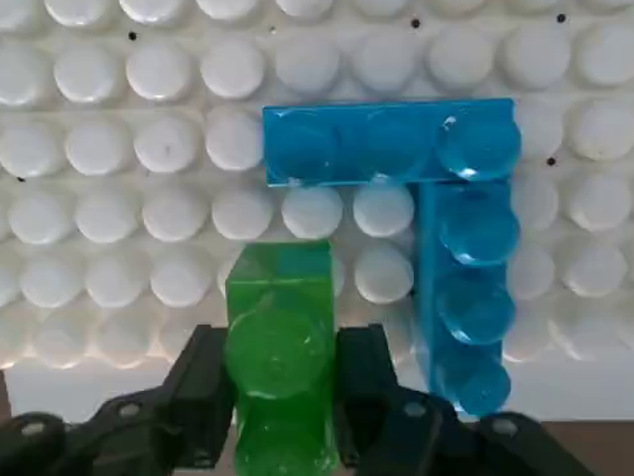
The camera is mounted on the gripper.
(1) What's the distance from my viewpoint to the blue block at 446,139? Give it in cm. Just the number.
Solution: 17.8
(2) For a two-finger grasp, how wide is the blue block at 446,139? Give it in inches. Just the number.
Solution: 1.1
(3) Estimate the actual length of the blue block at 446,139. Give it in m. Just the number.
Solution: 0.089
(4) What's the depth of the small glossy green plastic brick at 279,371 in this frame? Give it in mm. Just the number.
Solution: 114
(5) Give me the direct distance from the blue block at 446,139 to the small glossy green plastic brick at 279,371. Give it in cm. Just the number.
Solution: 10.4
